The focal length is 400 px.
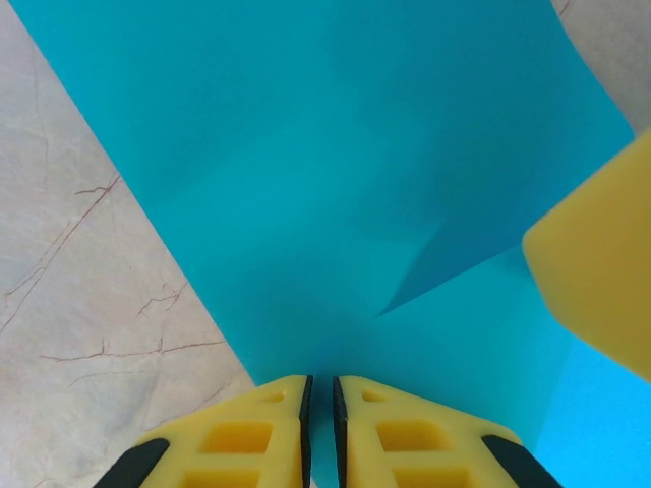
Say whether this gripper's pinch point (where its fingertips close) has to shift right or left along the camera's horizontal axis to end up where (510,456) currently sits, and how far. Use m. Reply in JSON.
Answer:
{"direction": "right", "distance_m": 0.026}

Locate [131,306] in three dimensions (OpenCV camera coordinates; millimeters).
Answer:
(-45, 15, 95)

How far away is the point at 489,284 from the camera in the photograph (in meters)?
0.087

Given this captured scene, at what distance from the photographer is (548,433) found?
0.304ft

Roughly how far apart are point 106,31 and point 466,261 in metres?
0.092

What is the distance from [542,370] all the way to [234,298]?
0.072 m

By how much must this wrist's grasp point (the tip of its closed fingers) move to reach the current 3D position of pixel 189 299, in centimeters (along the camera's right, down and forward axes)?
(-3.1, -2.3, 0.0)

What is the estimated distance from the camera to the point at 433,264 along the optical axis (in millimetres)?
88

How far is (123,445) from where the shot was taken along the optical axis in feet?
0.326

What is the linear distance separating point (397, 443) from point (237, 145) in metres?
0.067

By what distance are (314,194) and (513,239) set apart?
0.144ft

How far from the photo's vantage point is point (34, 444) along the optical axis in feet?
0.333

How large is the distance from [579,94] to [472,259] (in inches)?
1.57

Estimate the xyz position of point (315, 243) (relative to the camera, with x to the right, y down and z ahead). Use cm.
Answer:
(-0.1, 0.0, 8.8)

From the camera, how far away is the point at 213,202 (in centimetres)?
8.9

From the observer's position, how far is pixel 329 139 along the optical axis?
0.279ft

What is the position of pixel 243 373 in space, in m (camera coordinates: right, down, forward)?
(-0.018, 0.030, 0.095)

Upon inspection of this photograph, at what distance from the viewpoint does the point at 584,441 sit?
92 millimetres

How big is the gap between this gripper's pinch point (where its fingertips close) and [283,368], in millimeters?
11

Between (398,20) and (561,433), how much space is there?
0.099 m

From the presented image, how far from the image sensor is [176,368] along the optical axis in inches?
3.77
